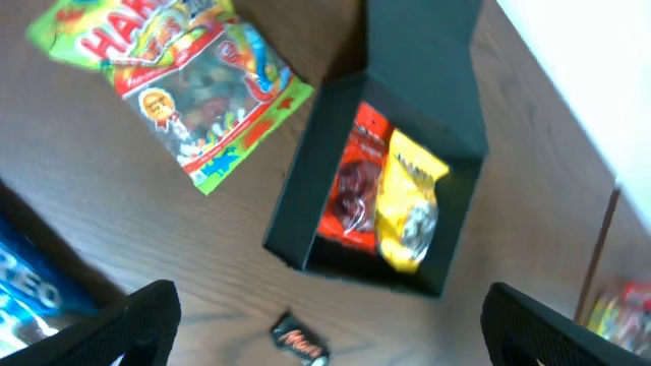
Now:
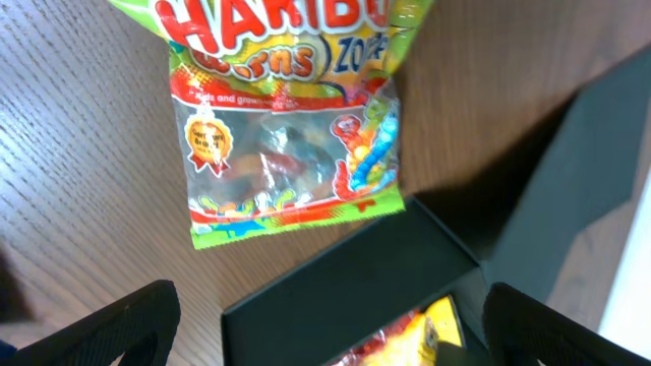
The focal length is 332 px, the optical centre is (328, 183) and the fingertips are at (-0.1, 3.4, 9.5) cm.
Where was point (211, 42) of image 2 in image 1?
[119, 45]
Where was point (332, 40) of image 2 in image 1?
[177, 4]
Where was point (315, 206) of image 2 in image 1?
[254, 116]
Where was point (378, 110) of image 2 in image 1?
[236, 29]
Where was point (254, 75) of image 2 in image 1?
[157, 54]
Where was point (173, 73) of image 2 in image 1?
[114, 82]
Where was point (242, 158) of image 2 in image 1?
[190, 113]
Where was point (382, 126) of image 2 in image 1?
[249, 40]
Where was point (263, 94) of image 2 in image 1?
[169, 63]
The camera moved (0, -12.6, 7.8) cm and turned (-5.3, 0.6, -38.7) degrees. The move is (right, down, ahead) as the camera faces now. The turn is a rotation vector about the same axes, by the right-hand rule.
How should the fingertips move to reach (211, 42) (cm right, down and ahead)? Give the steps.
Same point in image 1: (119, 45)
Lens distortion: small
With the camera's turn undone = (119, 45) rotated by (5.3, -0.6, 38.7) degrees = (253, -102)
Shift in y = -102 - 42 = -144 px
Pixels from centre = -102 - 183 = -285 px
Depth = (focal length * move down - pixels from centre * move ahead) / shift = (332 * (-12.6) - (-285) * 7.8) / (-144) = (-4183.2 - (-2223)) / (-144) = -1960.2 / (-144) = 13.6 cm
Right of the camera: about -4.9 cm
Down from the camera: about -5.9 cm
Offset = (right, down, depth) - fingertips = (-4.9, -5.9, 13.6) - (-0.1, 3.4, 9.5) = (-4.8, -9.3, 4.1) cm
Would the fingertips close on that exact spot? no
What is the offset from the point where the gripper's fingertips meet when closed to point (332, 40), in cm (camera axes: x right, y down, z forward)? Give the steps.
Same point in image 1: (177, 4)
Lens distortion: small
With the camera's turn undone = (177, 4) rotated by (5.3, -0.6, 38.7) degrees = (329, -98)
Shift in y = -98 - 40 = -138 px
Pixels from centre = -98 - 183 = -281 px
Depth = (focal length * move down - pixels from centre * move ahead) / shift = (332 * (-12.6) - (-281) * 7.8) / (-138) = (-4183.2 - (-2191.8)) / (-138) = -1991.4 / (-138) = 14.4 cm
Right of the camera = (x - centre x) * depth / focal length = (332 - 328) * 14.4 / 332 = 0.2 cm
Down from the camera = (y - centre y) * depth / focal length = (40 - 183) * 14.4 / 332 = -6.2 cm
Offset = (right, down, depth) - fingertips = (0.2, -6.2, 14.4) - (-0.1, 3.4, 9.5) = (0.3, -9.6, 4.9) cm
Would the fingertips close on that exact spot? no
